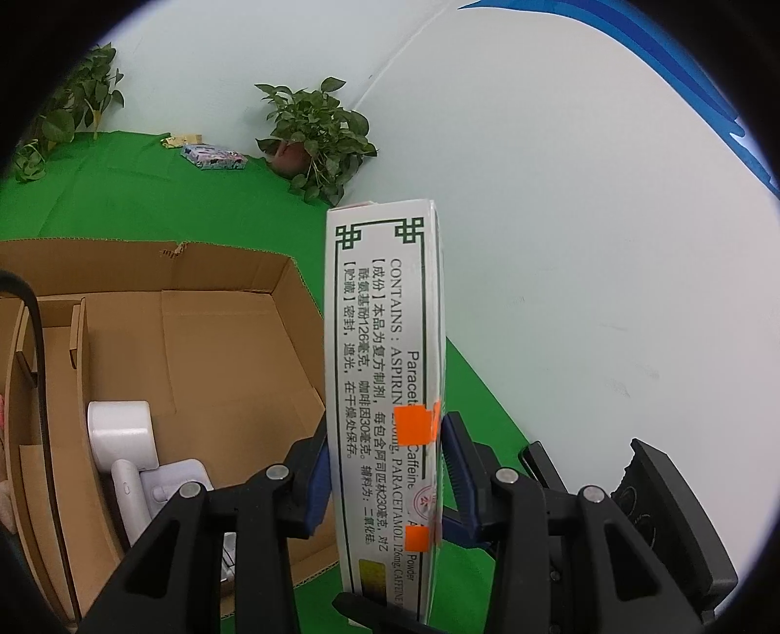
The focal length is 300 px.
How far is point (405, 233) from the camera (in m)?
0.09
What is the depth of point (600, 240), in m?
0.47
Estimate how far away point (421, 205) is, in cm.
8.8
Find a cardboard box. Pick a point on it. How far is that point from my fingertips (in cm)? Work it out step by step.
Where the fingertips would meet: at (392, 412), depth ≈ 13.1 cm
Cardboard box: at (383, 289), depth ≈ 9.2 cm
Ahead = object depth − fingertip depth = 9.2 − 13.1 = -3.9 cm
Right of the fingertips ≈ -0.3 cm
Down from the fingertips ≈ -4.9 cm
Distance = √(ahead² + right² + down²) = √((-3.9)² + (-0.3)² + (-4.9)²) = 6.3 cm
